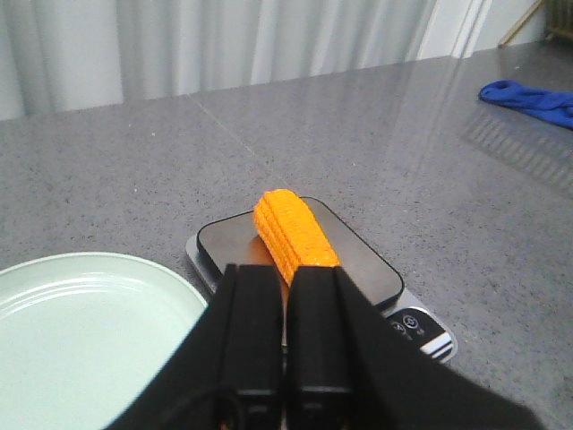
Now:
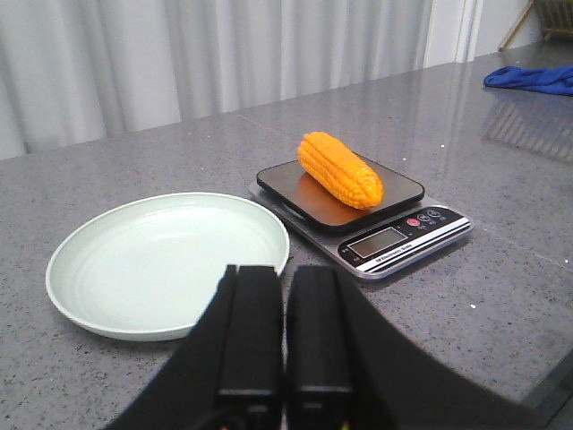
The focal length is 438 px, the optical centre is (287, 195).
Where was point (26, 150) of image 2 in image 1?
out of view
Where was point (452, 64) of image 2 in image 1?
[448, 59]
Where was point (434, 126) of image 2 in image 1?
[421, 157]
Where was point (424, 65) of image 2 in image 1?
[418, 57]
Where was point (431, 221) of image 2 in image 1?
[408, 336]
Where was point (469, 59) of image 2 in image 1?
[466, 55]
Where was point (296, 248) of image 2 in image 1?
hidden
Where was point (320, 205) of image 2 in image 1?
hidden
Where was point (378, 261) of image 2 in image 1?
hidden
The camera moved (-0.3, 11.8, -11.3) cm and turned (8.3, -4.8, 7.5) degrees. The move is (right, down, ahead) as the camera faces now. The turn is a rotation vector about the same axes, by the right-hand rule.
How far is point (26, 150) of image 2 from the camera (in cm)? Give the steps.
In image 1: out of view, so can't triangulate
Depth ≈ 64.9 cm
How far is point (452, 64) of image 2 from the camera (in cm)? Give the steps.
In image 1: (448, 59)
Lens distortion: small
Corrected for the turn = (448, 59) rotated by (-8.3, 4.8, -7.5) degrees = (469, 101)
Disparity in y = 101 - 64 = 37 px
Pixels from centre = 101 - 195 = -94 px
Depth = (focal length × move down - pixels from centre × move ahead) / disparity = (438 × 11.8 - (-94) × (-11.3)) / 37 = (5168.4 - 1062.2) / 37 = 4106.2 / 37 = 111.0 cm
